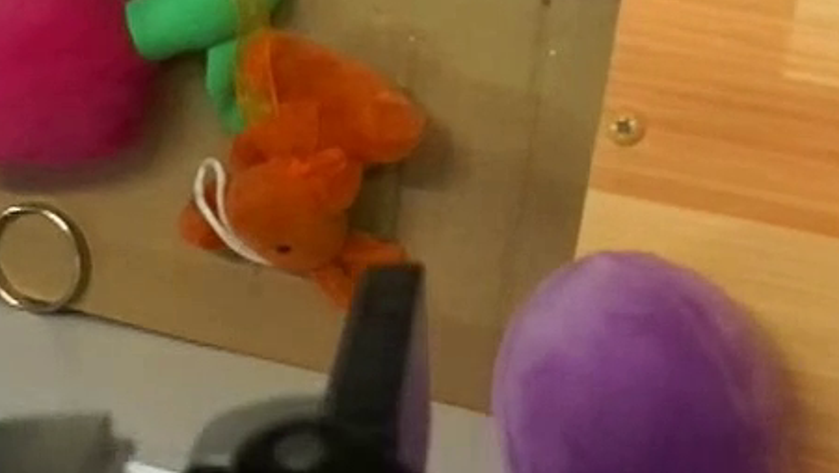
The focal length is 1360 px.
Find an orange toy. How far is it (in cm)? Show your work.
Location: (332, 120)
Edge pixels: (281, 268), (352, 60)
Size in pixels = sqrt((352 - 281)^2 + (268 - 60)^2) = 220 px
Actual size: about 6.4 cm
Depth = focal length * actual size / size in pixels = 1360 * 6.4 / 220 = 39.6 cm
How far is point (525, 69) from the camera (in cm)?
40.0
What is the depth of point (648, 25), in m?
0.30
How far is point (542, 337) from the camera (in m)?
0.24
